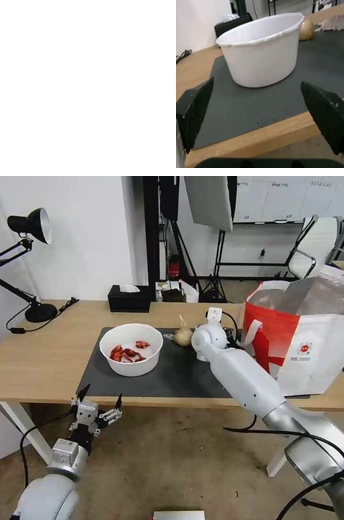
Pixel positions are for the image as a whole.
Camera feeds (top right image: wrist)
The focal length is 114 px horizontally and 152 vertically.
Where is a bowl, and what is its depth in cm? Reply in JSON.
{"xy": [262, 60], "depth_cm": 22.9}
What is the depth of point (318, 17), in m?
0.642
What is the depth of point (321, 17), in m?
0.626
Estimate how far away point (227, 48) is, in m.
0.242
